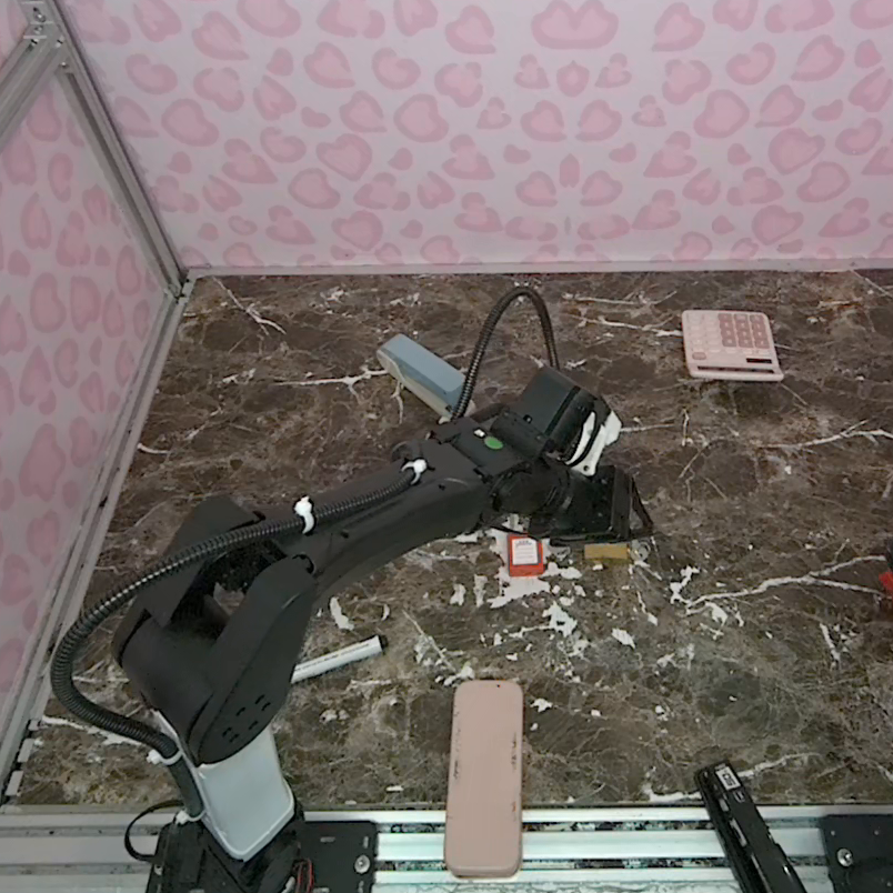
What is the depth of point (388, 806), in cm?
79.2
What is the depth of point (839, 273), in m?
1.227
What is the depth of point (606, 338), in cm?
114.6
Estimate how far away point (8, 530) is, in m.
0.904
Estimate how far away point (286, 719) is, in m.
0.835
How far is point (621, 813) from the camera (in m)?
0.784
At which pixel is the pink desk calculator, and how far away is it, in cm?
(720, 344), 111.4 cm
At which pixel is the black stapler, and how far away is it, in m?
(773, 883), 0.694 m
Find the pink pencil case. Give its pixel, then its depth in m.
(485, 712), 0.818 m
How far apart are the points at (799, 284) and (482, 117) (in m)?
0.521
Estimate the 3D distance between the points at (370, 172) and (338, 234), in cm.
12.8
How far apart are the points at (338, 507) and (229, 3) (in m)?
0.684
